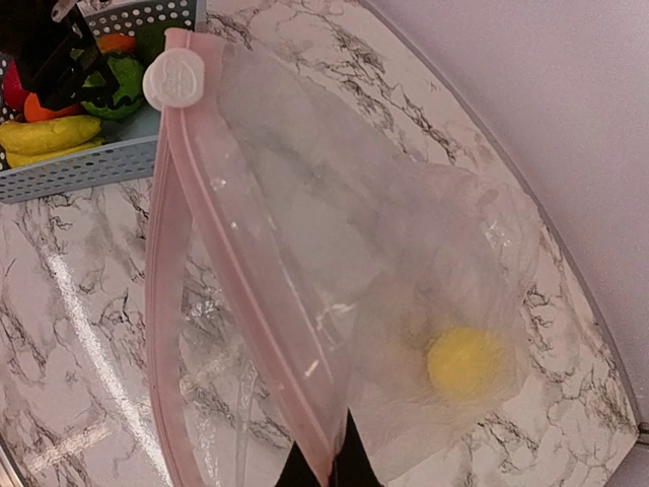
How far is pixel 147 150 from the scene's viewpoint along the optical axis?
11.11 inches

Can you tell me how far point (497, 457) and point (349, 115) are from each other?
427mm

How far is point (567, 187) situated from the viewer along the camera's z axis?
351 millimetres

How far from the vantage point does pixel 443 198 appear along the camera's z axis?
370mm

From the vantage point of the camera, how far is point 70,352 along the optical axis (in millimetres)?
284

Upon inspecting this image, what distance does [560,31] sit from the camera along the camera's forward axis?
0.255 meters

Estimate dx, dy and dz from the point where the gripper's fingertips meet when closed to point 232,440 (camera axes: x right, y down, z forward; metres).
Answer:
(-0.079, 0.136, 0.191)

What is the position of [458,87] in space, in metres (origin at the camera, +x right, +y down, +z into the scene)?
(0.194, -0.207, 0.417)

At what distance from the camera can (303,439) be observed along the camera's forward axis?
72mm

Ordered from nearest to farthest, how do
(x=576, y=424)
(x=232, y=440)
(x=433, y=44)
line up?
(x=232, y=440), (x=576, y=424), (x=433, y=44)

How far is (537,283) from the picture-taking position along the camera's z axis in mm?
358

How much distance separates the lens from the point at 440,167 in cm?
37.9

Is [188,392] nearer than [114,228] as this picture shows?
Yes

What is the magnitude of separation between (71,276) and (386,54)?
468 mm

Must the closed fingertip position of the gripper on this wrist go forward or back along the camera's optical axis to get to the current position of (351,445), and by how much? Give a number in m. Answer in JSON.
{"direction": "back", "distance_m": 0.024}

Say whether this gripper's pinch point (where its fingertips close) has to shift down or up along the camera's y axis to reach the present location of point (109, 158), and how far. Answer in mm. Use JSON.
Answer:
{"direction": "up", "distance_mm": 128}

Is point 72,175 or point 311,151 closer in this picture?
point 72,175

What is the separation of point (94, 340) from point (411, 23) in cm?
56.2

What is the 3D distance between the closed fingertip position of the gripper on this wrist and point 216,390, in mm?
239

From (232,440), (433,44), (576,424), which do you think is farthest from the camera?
(433,44)

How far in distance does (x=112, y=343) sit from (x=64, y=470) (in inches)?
6.54

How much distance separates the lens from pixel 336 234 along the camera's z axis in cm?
35.6

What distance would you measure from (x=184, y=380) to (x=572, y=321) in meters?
0.453

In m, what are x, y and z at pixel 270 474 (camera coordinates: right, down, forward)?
(-0.044, 0.222, 0.280)

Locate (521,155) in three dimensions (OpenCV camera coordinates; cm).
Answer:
(26.7, -11.0, 39.1)

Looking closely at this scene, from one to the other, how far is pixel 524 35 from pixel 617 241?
0.869 feet

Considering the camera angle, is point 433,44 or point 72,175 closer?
point 72,175
